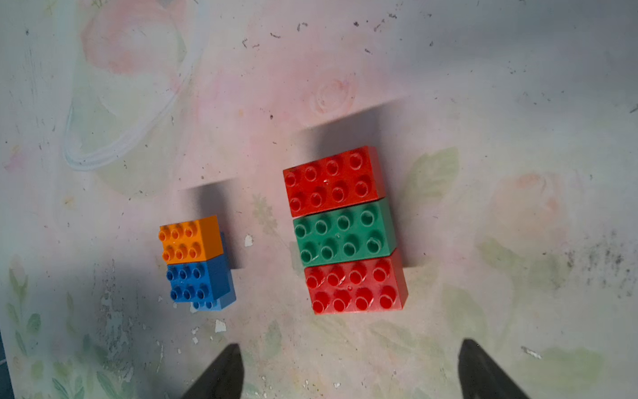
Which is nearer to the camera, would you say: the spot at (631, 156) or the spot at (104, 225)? The spot at (631, 156).
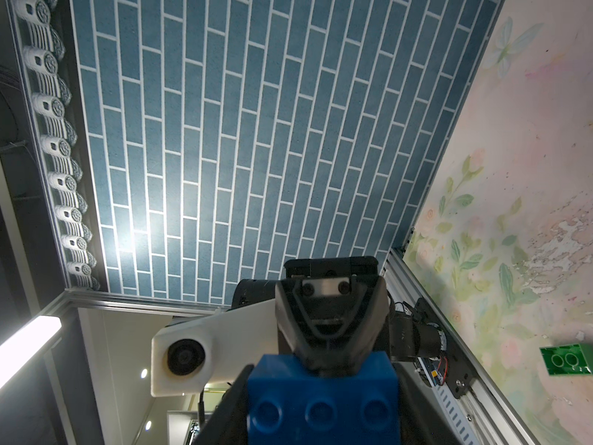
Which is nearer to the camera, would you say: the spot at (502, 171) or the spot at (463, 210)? The spot at (502, 171).
